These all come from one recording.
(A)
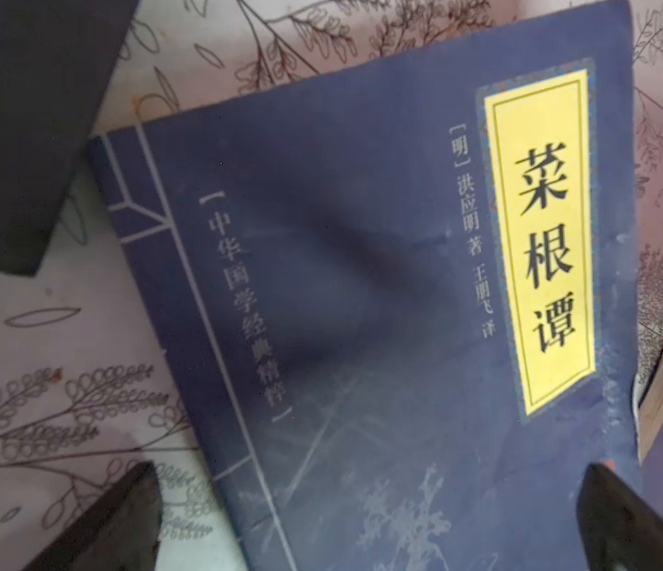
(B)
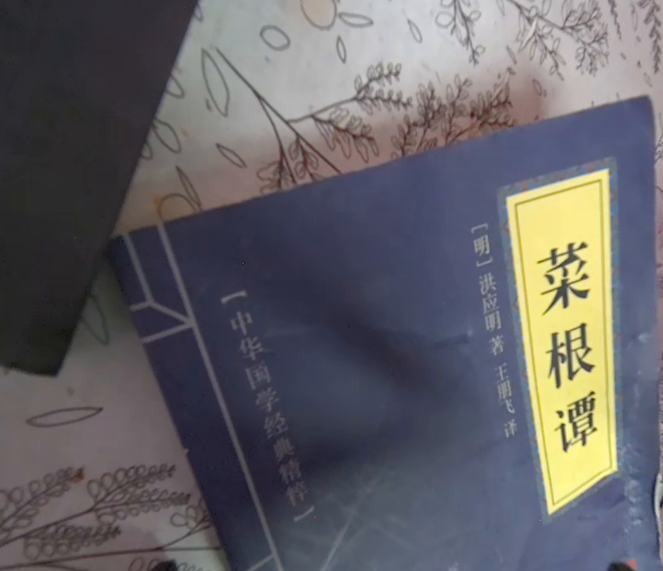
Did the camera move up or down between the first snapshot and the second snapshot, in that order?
up
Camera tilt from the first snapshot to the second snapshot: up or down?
up
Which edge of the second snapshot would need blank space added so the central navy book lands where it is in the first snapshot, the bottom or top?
bottom
